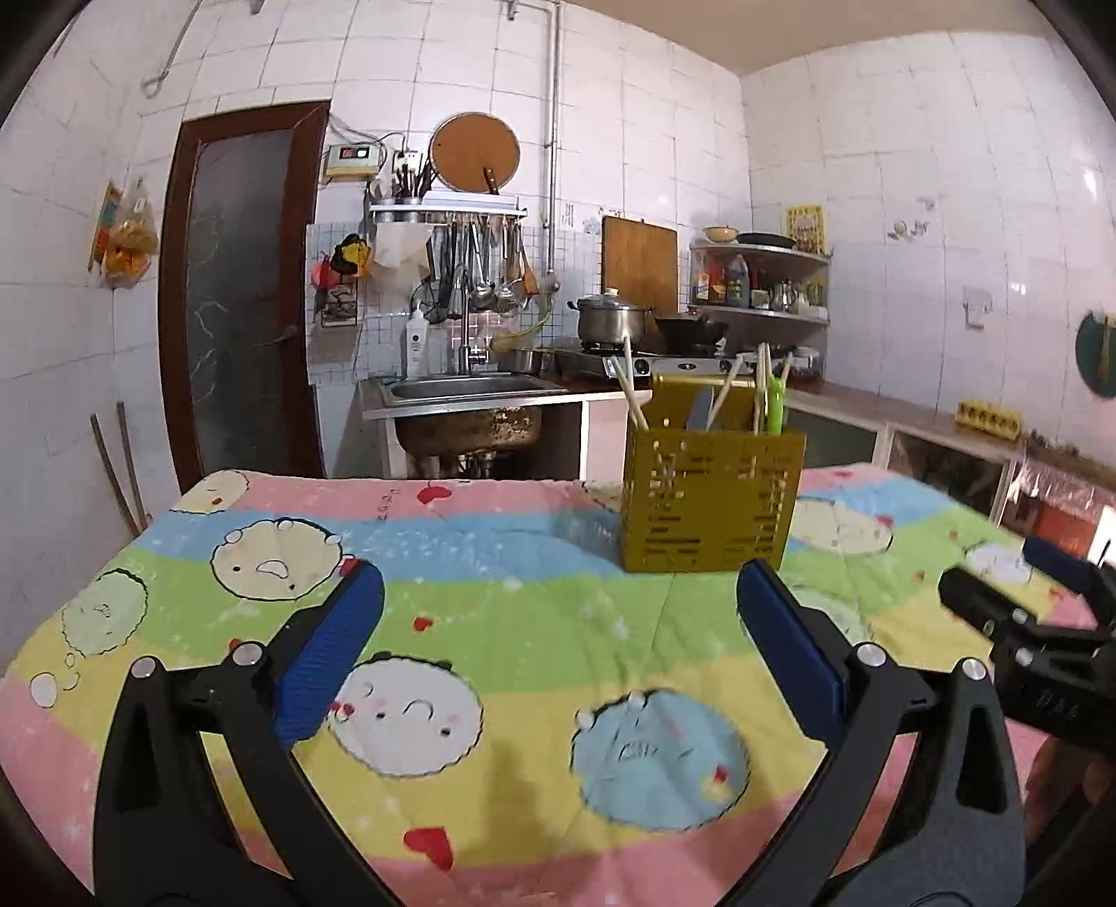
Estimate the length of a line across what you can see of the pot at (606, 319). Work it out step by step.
True size ~ 23.3 cm
Edge pixels: (579, 314), (644, 321)
Size in pixels = sqrt((644 - 579)**2 + (321 - 314)**2) = 65 px
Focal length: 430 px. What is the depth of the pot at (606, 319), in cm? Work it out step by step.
Depth = focal length * true size / size in pixels = 430 * 23.3 / 65 = 154.1 cm
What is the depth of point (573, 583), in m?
0.339
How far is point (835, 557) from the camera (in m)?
0.357
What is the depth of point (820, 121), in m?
1.515
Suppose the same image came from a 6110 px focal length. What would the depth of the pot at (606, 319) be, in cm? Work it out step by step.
Depth = focal length * true size / size in pixels = 6110 * 23.3 / 65 = 2190.2 cm
